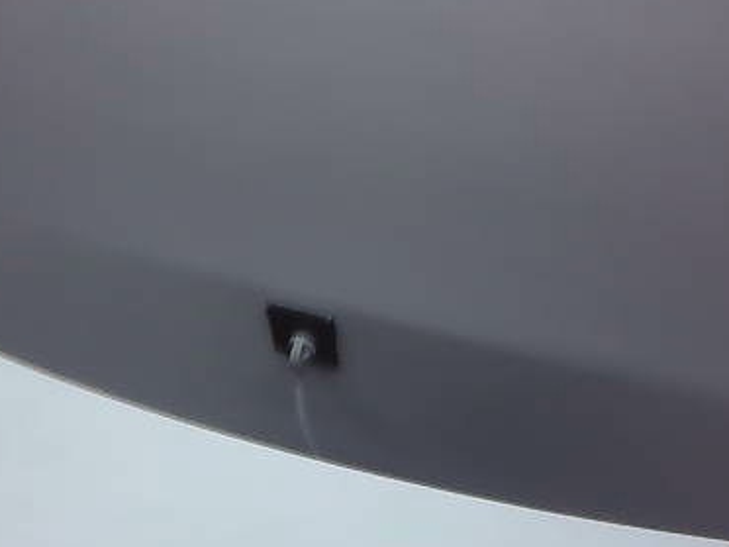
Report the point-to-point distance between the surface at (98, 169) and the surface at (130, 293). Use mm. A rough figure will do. roughly 196 millimetres
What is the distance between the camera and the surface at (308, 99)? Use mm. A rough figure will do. That's 818 millimetres.
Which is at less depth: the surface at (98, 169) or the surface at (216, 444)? The surface at (216, 444), it seems.
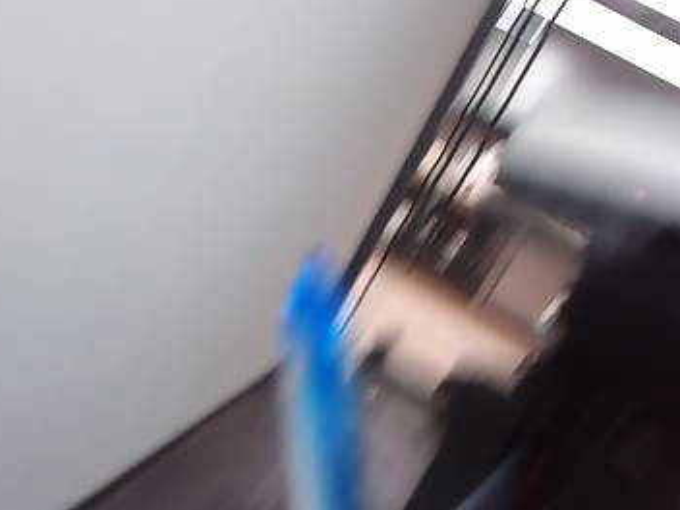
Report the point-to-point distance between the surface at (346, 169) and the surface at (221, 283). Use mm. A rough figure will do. roughly 369 millimetres
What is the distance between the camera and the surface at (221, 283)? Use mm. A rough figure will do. That's 1354 millimetres.
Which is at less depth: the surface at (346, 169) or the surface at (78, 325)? The surface at (78, 325), it seems.
